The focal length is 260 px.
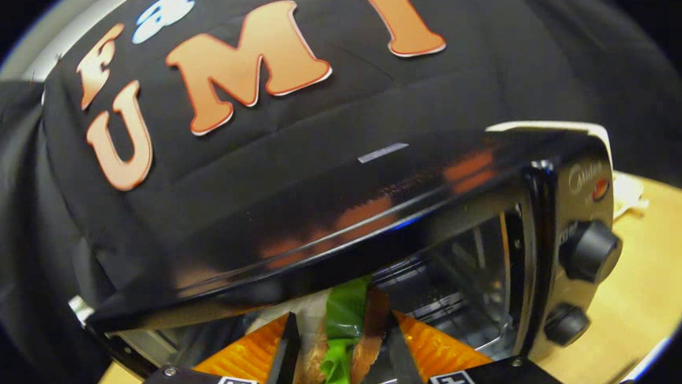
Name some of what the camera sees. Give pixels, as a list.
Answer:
- glossy toaster oven (375, 222)

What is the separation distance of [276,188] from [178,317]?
470 mm

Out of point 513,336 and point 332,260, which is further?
point 513,336

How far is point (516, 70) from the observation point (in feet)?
1.637

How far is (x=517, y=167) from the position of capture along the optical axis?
3.02 inches

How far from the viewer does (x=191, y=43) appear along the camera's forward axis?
454 mm

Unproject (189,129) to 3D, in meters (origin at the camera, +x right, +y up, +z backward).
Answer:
(-0.342, 0.170, -0.503)

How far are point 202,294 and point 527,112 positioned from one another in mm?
758

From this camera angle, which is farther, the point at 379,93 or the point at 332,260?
the point at 379,93

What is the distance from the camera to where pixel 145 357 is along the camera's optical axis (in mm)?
97

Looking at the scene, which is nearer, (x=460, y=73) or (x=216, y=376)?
(x=216, y=376)

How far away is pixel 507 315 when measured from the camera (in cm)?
11.6

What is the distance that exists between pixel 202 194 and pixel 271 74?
34.3cm

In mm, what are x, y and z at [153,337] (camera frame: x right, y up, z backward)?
(-131, -113, -116)

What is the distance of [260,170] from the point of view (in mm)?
529

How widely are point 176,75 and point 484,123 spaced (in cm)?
74.2

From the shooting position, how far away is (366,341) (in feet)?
0.348

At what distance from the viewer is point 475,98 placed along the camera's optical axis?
51.4 centimetres
